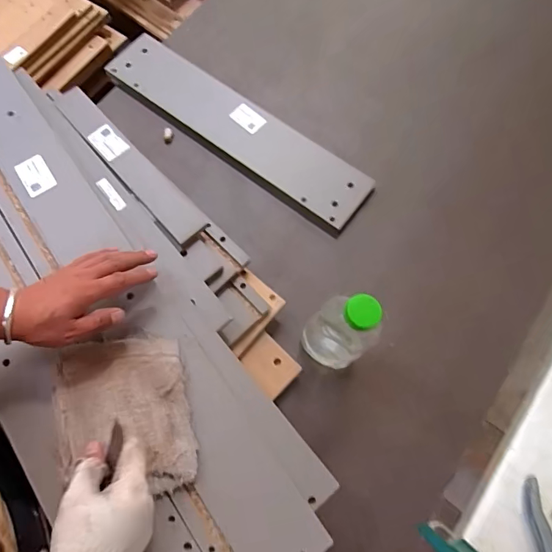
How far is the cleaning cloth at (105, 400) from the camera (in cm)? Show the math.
Opposite edges: (154, 337), (154, 495)
Physical span ~ 18.1 cm
Span in the image = 495 - 337 = 158 px
Focal length ~ 440 px
Depth = focal length * physical span / span in the image = 440 * 18.1 / 158 = 50.4 cm
